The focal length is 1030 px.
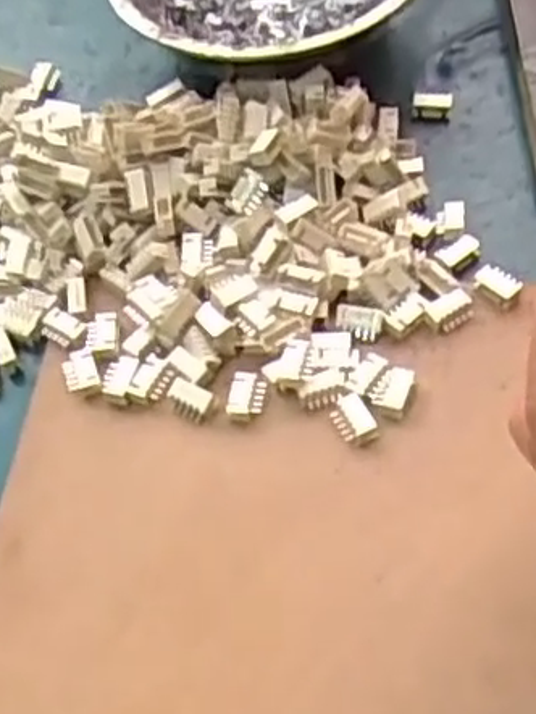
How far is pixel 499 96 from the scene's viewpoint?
0.412m

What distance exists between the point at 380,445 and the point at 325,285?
0.060 metres

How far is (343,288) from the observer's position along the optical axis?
0.354 meters

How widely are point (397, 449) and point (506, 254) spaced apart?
9.1 centimetres

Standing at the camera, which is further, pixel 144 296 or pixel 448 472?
pixel 144 296

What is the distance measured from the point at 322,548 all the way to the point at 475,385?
78mm

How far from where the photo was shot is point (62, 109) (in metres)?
0.417

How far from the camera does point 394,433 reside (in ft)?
1.067

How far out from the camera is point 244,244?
365 millimetres

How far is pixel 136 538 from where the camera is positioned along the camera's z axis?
31.1 cm

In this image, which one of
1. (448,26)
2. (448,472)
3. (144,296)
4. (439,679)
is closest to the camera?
(439,679)

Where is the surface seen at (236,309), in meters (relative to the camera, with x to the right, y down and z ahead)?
(-0.010, -0.016, 0.347)

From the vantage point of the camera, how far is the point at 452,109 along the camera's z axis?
16.06 inches

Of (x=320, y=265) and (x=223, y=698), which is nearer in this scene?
(x=223, y=698)

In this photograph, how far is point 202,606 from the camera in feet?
0.969

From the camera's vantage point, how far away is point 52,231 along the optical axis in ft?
1.236

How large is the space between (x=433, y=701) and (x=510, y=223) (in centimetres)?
18.1

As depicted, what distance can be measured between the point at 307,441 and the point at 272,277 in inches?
2.47

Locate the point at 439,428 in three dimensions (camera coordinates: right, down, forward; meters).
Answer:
(0.055, 0.023, 0.326)

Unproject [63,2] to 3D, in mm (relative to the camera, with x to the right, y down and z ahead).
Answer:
(-90, -157, 470)

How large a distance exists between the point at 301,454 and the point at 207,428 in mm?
33

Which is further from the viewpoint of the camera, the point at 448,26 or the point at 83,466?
the point at 448,26

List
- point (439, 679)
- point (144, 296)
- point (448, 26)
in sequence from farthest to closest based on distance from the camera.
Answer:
point (448, 26) → point (144, 296) → point (439, 679)
